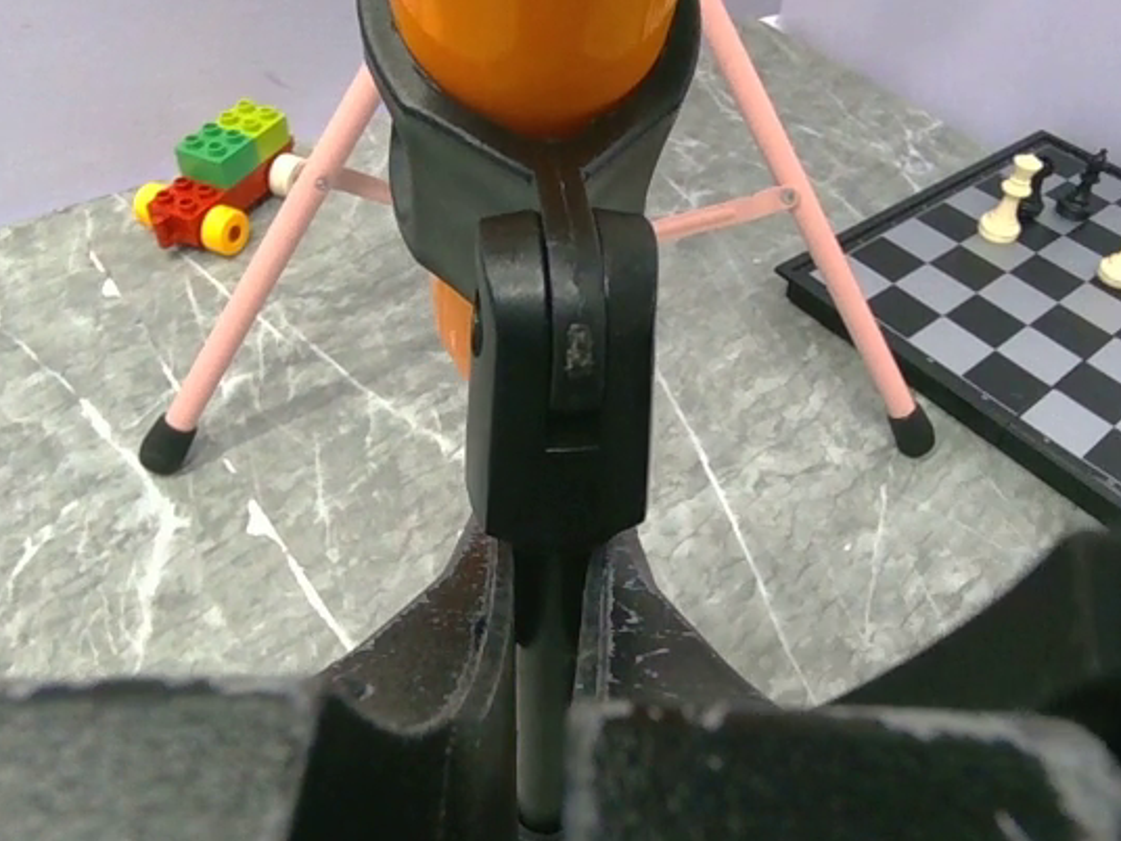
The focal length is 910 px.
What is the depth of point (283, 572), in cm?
38.9
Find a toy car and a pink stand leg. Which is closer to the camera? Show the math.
Toy car: at (235, 153), depth ≈ 52.4 cm
Pink stand leg: at (912, 434), depth ≈ 45.8 cm
Comparison: 45.8 < 52.4
Closer: pink stand leg
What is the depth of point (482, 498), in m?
0.105
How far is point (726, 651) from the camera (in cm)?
38.2
